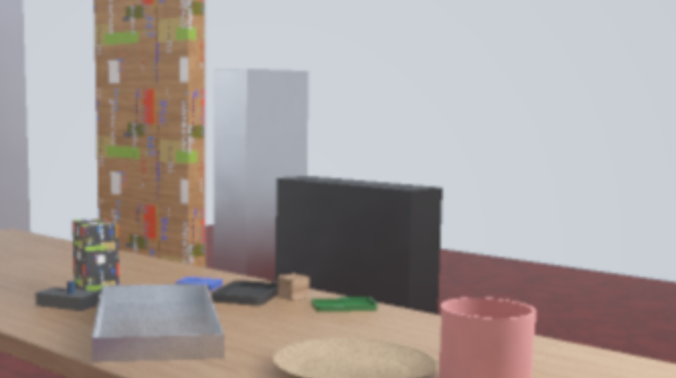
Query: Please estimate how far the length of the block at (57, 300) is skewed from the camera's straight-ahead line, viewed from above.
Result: 71 deg.
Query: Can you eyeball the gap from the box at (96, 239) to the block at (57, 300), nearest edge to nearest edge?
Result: 1.4cm.
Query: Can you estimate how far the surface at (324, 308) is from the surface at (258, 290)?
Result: 17.6cm.
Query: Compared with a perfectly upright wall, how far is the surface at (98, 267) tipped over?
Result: 0 deg.
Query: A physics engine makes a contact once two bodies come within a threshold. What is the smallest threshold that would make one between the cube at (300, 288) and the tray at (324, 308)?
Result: 3.4cm.
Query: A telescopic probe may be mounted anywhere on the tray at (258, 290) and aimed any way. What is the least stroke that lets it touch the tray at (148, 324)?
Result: 1.2cm.
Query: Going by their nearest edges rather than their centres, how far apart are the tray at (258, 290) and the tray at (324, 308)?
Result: 6.8cm.
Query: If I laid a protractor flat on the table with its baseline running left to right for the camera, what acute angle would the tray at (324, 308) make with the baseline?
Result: 12 deg.
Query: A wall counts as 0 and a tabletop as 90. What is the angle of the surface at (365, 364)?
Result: 89 deg.
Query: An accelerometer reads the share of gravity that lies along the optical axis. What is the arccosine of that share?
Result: 85 deg.
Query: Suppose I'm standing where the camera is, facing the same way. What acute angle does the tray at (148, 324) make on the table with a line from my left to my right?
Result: 78 deg.
